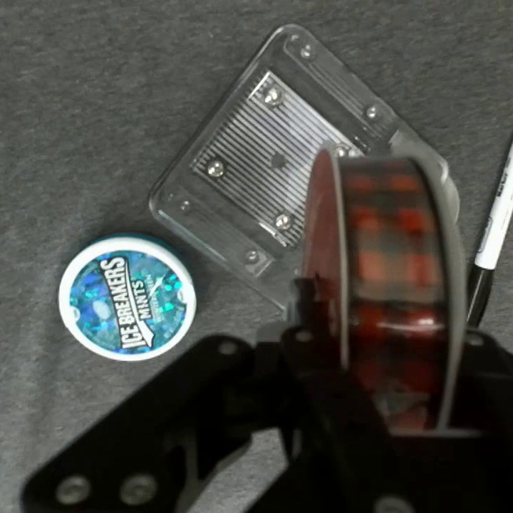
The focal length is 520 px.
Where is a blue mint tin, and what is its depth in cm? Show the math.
Location: (127, 291)
Endpoints: (81, 252), (174, 345)
Span in pixels = √((174 − 81)² + (345 − 252)²) = 132 px
Real span ≈ 7.6 cm
Distance = focal length × real span ÷ span in pixels = 520 × 7.6 ÷ 132 = 29.9 cm
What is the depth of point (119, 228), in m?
0.306
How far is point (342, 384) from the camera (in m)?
0.100
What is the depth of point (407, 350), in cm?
12.2
